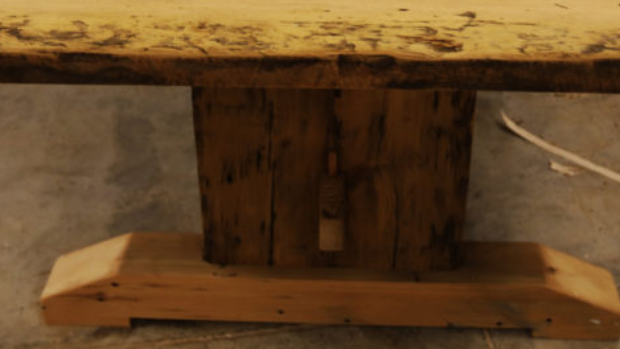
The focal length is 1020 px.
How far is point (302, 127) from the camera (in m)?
1.051
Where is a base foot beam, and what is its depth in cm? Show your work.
Pixel: (335, 290)
Endpoints: (50, 282), (619, 298)
Size in the image = sqrt((619 - 50)**2 + (298 - 282)**2) = 569 px
Actual size ~ 64.6 cm
Distance from the camera = focal length * actual size / size in the image = 1020 * 64.6 / 569 = 115.8 cm
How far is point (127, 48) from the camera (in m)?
0.721
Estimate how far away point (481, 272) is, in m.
1.160
